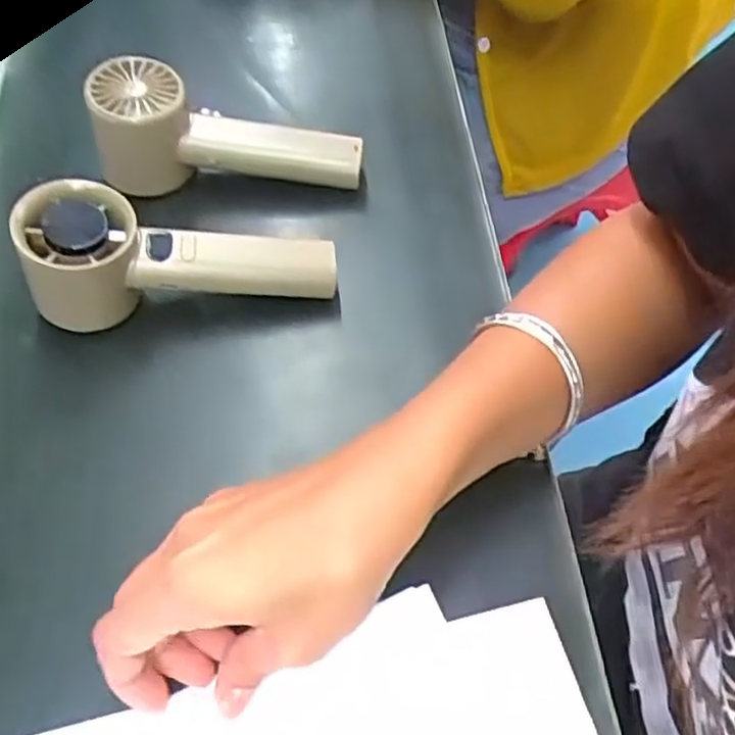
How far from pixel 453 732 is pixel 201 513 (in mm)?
135

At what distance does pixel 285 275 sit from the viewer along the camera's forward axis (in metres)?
0.399

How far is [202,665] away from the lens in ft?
0.994

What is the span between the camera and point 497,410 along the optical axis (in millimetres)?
298

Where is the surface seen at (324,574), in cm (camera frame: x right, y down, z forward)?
(-1.5, 7.2, 26.0)

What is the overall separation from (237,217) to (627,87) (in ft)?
1.676

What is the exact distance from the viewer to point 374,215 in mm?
452

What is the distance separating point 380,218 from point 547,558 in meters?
0.220

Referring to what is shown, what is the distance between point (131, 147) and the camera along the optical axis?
0.425 m

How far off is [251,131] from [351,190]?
6.9 centimetres

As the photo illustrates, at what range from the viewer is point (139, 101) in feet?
1.375

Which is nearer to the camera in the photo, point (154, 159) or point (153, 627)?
point (153, 627)

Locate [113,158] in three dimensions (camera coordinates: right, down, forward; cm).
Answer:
(-14.7, -12.1, 43.2)

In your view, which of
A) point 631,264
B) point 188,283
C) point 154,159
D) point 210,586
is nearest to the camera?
point 210,586

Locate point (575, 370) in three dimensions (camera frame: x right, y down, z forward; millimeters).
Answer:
(87, 1, 313)

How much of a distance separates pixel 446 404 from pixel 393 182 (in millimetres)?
193

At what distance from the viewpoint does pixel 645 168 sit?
12.63 inches

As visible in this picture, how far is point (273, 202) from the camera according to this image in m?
0.456

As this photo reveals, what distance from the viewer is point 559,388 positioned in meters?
0.313

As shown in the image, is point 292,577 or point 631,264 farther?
point 631,264

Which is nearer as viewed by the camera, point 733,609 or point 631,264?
point 733,609

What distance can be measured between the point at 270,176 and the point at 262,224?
0.031m

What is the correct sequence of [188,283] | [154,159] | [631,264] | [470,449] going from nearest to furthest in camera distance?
1. [470,449]
2. [631,264]
3. [188,283]
4. [154,159]
